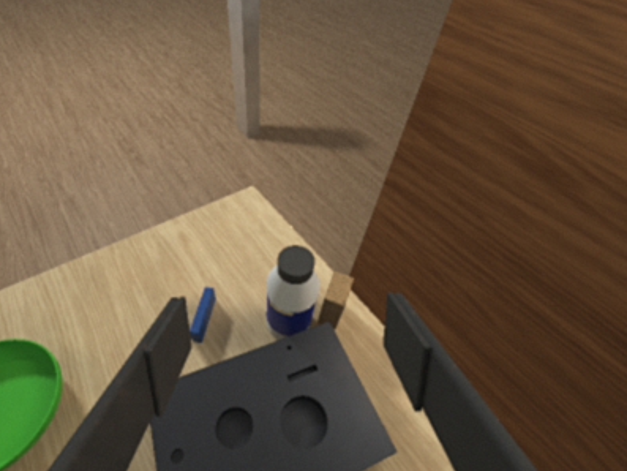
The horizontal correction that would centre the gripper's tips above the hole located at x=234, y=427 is 3 centimeters.
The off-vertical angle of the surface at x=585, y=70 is 0°.
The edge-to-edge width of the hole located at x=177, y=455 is 1 centimeter.
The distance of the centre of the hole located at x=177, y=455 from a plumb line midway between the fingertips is 7 centimeters.
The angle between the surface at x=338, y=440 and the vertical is 90°.
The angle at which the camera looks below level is 49°.
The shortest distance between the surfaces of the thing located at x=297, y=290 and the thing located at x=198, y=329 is 6 centimeters.
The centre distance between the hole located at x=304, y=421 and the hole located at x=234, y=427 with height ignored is 5 centimeters.
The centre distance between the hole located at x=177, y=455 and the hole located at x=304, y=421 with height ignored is 10 centimeters.
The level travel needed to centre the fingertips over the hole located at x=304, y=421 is 2 centimeters.
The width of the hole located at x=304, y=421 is 4 centimeters.
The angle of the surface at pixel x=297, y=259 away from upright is 90°.
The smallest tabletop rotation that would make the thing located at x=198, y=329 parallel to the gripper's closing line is 81°.
